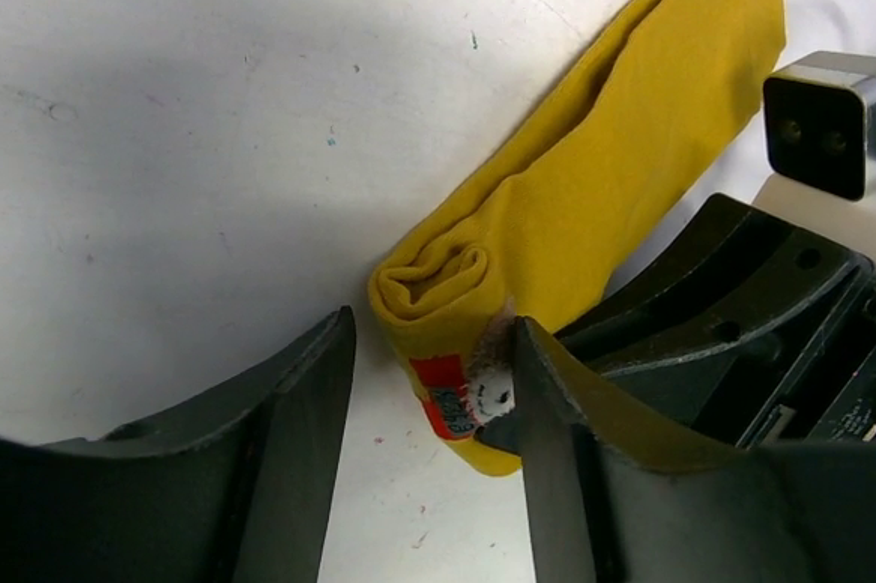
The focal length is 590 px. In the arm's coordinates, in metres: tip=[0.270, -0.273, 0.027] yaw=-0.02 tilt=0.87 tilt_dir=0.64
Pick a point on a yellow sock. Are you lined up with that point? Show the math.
Yellow sock: at (532, 236)
Going straight down, the gripper lands at: (431, 326)
Offset right in the image ≈ 0.041 m
Offset up in the image ≈ 0.014 m
Image right, in the arm's axes = (cos(yaw), sin(yaw)) = (cos(-0.02), sin(-0.02)) = (1.000, -0.020)
Image up, in the arm's axes = (-sin(yaw), cos(yaw)) = (0.020, 1.000)
Move = offset right × image right + offset up × image up = 0.041 × (1.000, -0.020) + 0.014 × (0.020, 1.000) = (0.041, 0.013) m
Target = tip + move = (0.270, -0.273) + (0.041, 0.013) = (0.311, -0.260) m
Length of the move = √(0.041² + 0.013²) = 0.043 m
Lined up (within 0.02 m)? 0.043 ≥ 0.02, so no
